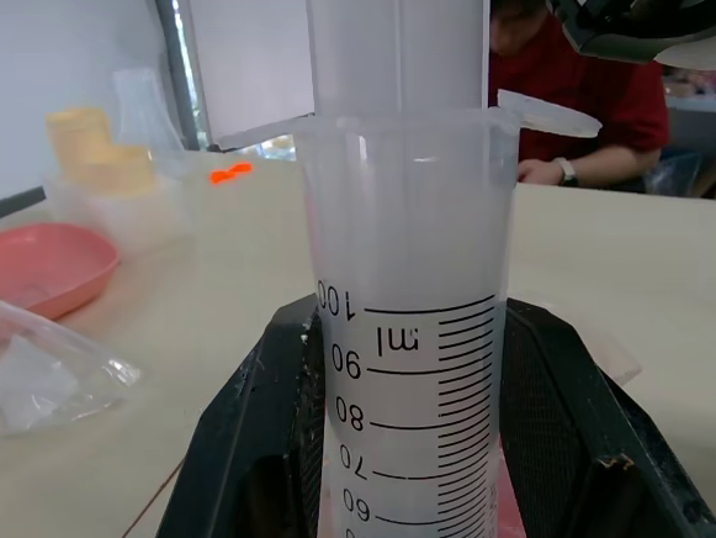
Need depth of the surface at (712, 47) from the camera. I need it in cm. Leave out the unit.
10.5
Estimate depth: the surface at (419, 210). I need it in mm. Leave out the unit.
71
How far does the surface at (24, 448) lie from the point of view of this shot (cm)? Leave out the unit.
26.5
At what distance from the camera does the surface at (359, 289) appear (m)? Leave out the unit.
0.076
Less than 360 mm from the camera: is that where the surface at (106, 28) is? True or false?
false
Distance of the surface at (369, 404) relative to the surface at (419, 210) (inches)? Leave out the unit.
1.3
